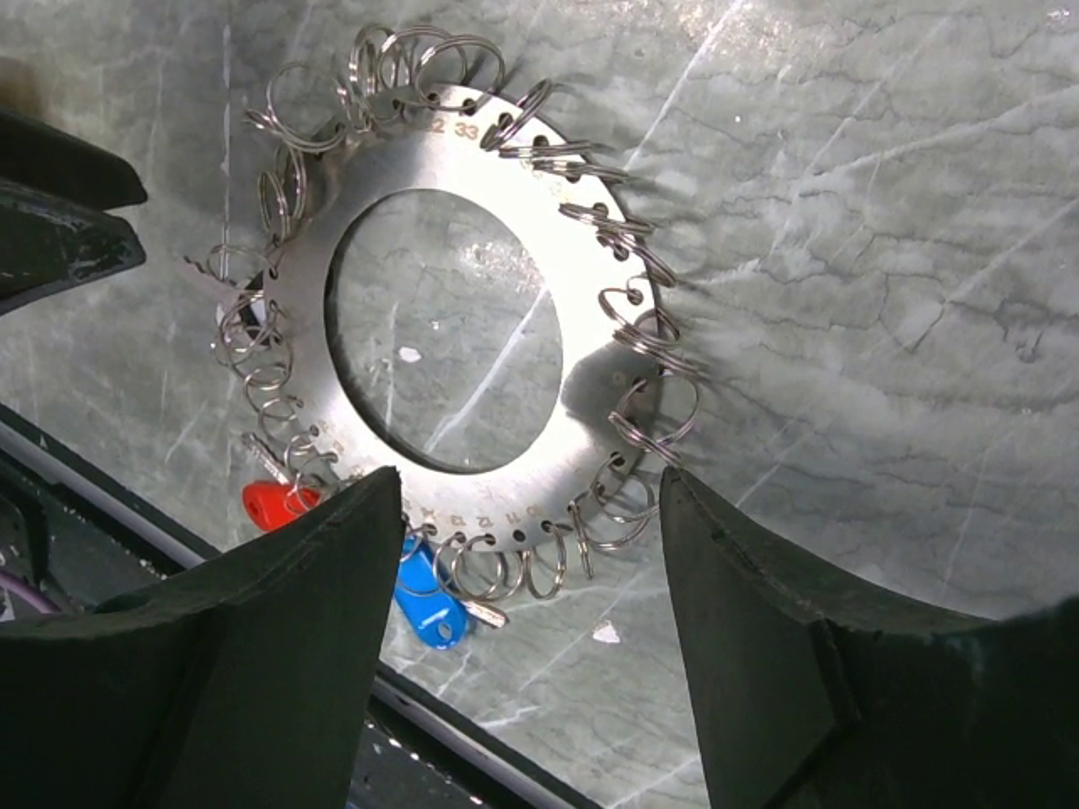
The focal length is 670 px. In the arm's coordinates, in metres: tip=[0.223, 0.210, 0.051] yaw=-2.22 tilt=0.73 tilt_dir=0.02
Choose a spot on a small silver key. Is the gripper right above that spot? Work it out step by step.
Small silver key: at (253, 442)
Where the gripper would land: (605, 427)
Offset right in the picture ≈ -0.150 m
Offset up in the picture ≈ -0.032 m
Picture right, in the arm's axes = (cos(yaw), sin(yaw)) = (cos(-2.22), sin(-2.22)) = (-0.605, -0.797)
Picture up, in the arm's axes = (-sin(yaw), cos(yaw)) = (0.797, -0.605)
Move = offset right × picture right + offset up × picture up = -0.150 × (-0.605, -0.797) + (-0.032) × (0.797, -0.605) = (0.065, 0.139) m
Target = tip + move = (0.223, 0.210) + (0.065, 0.139) = (0.288, 0.349) m
Length of the move = √(0.065² + 0.139²) = 0.153 m
Lined up (within 0.02 m)? 0.153 ≥ 0.02, so no
